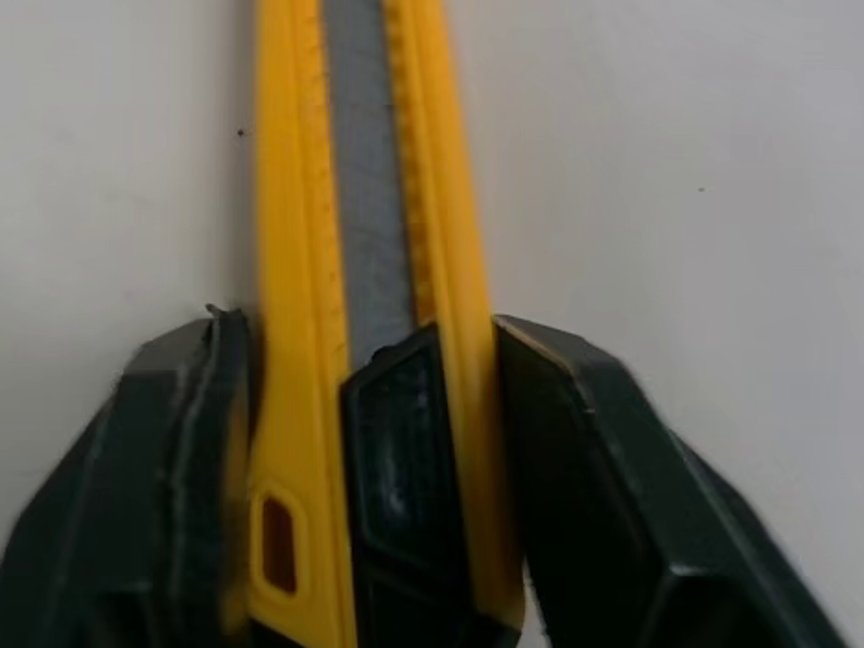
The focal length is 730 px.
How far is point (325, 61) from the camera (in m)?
0.113
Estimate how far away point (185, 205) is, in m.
0.104
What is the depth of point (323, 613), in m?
0.082
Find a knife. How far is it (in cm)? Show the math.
Location: (376, 238)
Opposite edges: (260, 309), (489, 309)
Apparent size = 489 − 260 = 229 px
Real size ≈ 3.1 cm
Distance from the camera = focal length × real size / apparent size = 730 × 3.1 / 229 = 9.9 cm
